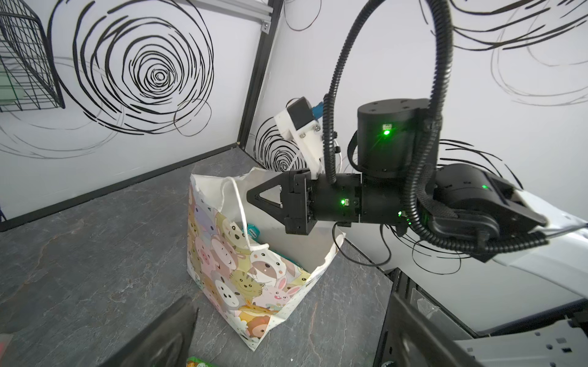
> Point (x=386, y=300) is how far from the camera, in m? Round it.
0.59 m.
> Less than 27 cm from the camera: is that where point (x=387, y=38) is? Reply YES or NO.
NO.
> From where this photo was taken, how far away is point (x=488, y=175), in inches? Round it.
8 in.
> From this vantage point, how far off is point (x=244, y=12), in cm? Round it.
52 cm.
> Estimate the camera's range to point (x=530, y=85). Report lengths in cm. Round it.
39 cm.
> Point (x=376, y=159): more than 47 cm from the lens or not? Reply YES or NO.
NO.
